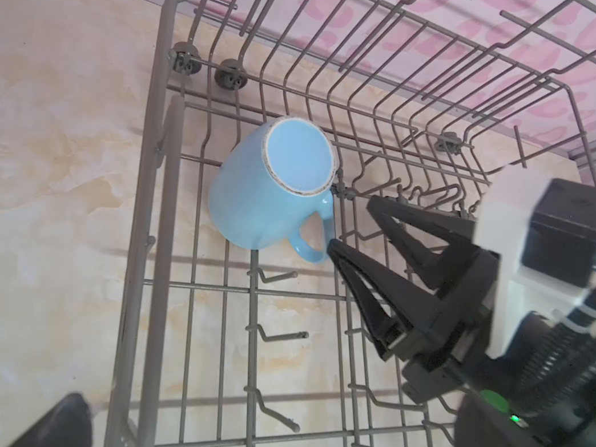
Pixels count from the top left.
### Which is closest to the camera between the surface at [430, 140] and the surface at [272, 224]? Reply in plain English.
The surface at [272, 224], I think.

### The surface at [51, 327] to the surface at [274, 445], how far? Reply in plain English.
Around 21.2 centimetres, point to point.

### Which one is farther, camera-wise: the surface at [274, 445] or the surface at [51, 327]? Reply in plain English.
That would be the surface at [274, 445].

